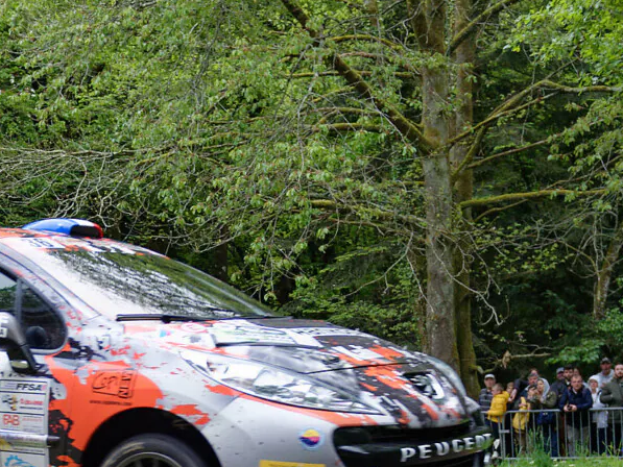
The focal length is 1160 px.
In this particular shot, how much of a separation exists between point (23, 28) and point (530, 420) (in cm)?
1043

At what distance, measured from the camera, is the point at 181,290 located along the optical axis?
662 centimetres

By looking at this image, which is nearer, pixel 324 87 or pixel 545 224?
pixel 324 87

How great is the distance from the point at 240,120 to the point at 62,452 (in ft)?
36.8

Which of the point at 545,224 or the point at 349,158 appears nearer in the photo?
the point at 349,158

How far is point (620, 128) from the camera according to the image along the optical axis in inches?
738

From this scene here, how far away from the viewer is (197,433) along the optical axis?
549 cm

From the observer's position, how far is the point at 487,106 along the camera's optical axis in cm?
2489

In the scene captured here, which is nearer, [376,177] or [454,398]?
[454,398]

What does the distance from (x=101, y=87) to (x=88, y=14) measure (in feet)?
10.3

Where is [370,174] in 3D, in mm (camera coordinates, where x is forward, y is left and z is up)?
(18708, -956, 937)

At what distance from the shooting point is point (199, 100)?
1569 centimetres

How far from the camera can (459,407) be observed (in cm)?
599

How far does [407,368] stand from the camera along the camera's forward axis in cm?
588

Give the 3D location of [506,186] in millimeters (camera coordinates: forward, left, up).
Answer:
(27747, -4653, 1116)

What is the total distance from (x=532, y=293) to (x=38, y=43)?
58.3 ft

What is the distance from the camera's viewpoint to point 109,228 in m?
21.0

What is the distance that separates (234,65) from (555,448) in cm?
681

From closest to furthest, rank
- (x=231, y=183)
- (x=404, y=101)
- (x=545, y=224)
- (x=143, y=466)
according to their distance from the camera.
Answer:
1. (x=143, y=466)
2. (x=231, y=183)
3. (x=404, y=101)
4. (x=545, y=224)

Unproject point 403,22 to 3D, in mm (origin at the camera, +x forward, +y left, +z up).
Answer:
(17576, -1372, 3145)

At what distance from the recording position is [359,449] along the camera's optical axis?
523 centimetres

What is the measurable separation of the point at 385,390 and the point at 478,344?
23.6 meters

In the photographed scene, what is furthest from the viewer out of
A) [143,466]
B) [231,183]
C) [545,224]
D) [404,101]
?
[545,224]
